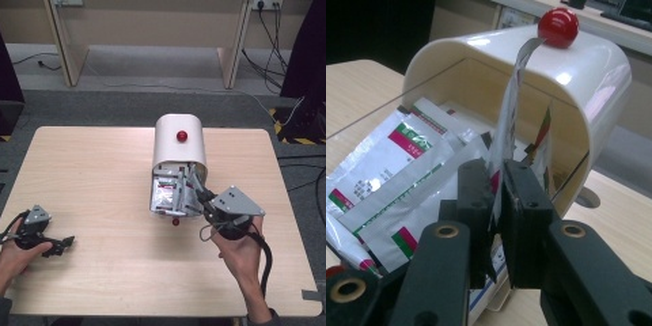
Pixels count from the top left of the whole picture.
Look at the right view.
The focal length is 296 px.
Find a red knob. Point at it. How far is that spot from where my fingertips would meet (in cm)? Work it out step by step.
Where the fingertips would meet: pixel (487, 180), depth ≈ 11.2 cm
Red knob: pixel (557, 27), depth ≈ 18.4 cm
Ahead = object depth - fingertip depth = 18.4 - 11.2 = 7.2 cm
Right of the fingertips ≈ 5.0 cm
Down from the fingertips ≈ -9.1 cm
Distance = √(ahead² + right² + down²) = √(7.2² + 5.0² + (-9.1)²) = 12.6 cm
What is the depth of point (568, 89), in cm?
14.0
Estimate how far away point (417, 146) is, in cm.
18.4
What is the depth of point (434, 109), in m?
0.21
